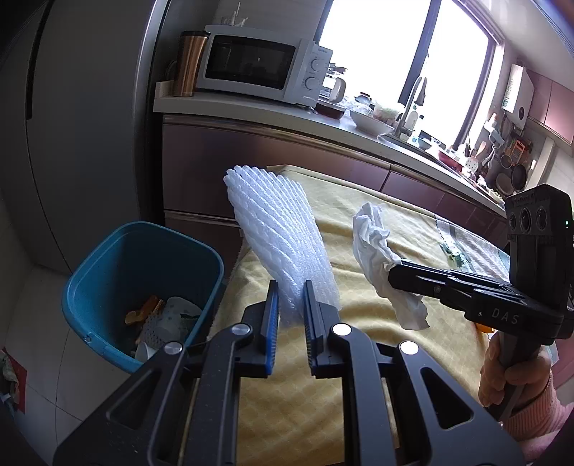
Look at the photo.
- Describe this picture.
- In a kitchen, black gripper jaws are near a hanging white-and-blue patterned cloth while a hand on the right holds another black gripper gripping a crumpled whitish item, with a tub on the floor and a microwave on the counter.
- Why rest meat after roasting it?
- Resting helps the meat keep its juices when it is cut.
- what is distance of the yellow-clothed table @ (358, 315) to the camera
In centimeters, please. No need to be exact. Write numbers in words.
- twenty centimetres
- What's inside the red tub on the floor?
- The tub is blue; it holds some cloth-like items.
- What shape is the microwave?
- It is a rectangular box.
